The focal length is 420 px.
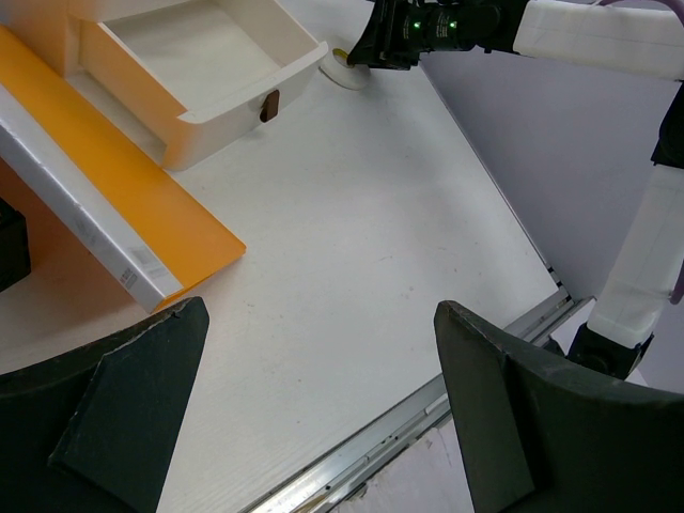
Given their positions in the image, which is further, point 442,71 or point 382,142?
point 442,71

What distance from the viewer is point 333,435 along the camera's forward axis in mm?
400

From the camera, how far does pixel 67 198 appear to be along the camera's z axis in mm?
189

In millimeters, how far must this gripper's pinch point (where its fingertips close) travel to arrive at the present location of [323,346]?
295

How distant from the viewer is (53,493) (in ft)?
0.25

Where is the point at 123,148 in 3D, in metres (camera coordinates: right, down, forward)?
(-0.181, -0.097, 0.359)

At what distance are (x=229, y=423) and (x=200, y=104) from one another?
35.3cm

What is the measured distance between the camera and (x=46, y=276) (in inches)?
13.05

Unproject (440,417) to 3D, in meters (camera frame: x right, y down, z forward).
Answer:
(0.122, 0.179, 0.478)

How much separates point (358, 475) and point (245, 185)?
1.060ft

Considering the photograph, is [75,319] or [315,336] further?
[315,336]

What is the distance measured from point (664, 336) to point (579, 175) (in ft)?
1.01

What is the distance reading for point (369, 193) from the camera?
574 mm

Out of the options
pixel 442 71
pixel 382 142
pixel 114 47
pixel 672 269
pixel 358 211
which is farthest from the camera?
pixel 442 71

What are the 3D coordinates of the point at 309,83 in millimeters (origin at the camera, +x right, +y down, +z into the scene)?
(-36, -258, 611)

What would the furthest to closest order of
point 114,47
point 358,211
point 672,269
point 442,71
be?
point 442,71
point 358,211
point 672,269
point 114,47

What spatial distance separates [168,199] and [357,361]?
0.819 ft

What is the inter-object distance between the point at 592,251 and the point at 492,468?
0.78 metres

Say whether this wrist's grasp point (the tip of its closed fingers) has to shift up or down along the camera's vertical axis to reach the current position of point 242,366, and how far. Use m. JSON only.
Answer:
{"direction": "down", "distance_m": 0.080}

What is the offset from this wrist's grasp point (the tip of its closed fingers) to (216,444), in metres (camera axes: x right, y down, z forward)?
(-0.092, 0.135, 0.195)

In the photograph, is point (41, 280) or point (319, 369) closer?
point (41, 280)

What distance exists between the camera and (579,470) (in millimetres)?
62

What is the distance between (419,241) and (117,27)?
446 mm

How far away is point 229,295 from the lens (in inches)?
16.01

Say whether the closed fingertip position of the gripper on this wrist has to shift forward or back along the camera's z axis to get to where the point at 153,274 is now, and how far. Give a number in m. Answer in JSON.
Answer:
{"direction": "forward", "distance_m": 0.053}

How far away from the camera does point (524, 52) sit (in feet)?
1.55

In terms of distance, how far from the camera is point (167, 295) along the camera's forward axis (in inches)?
7.84
